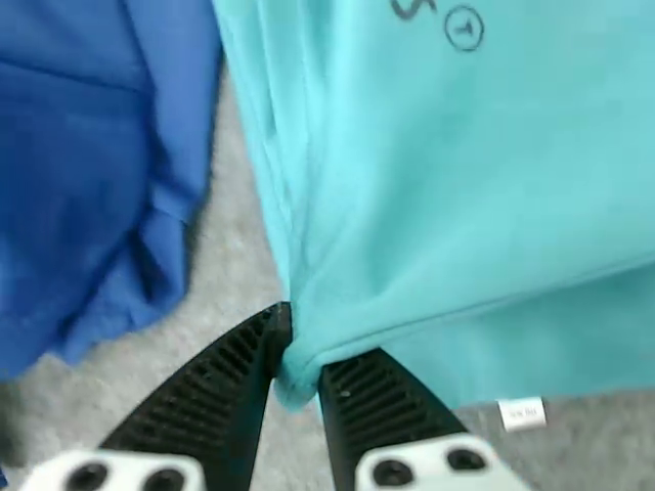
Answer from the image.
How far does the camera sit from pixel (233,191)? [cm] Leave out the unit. 15.7
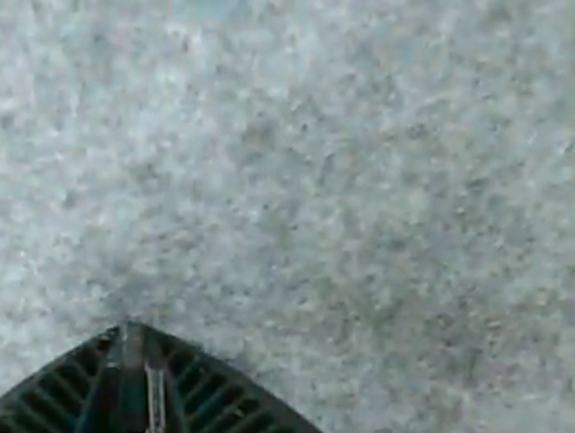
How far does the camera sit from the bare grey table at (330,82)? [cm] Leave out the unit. 10.9
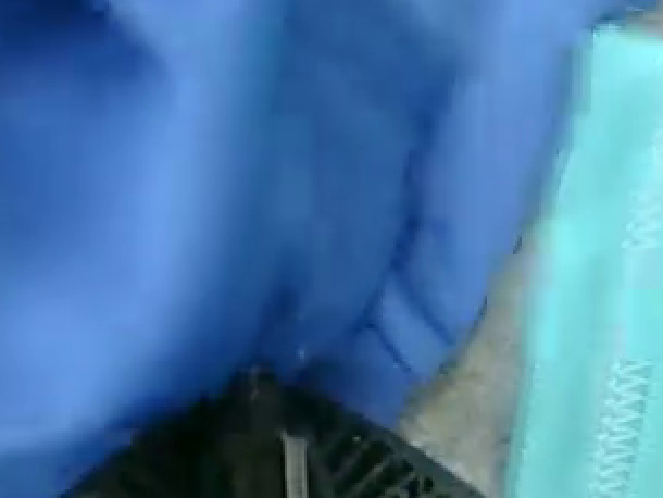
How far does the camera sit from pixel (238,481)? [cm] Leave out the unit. 11.3
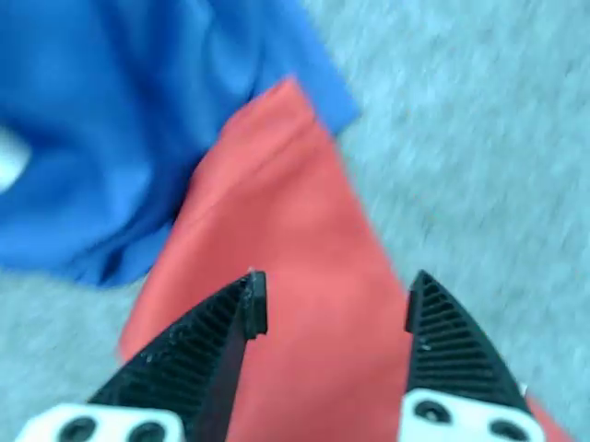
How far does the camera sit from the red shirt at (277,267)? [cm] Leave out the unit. 19.1
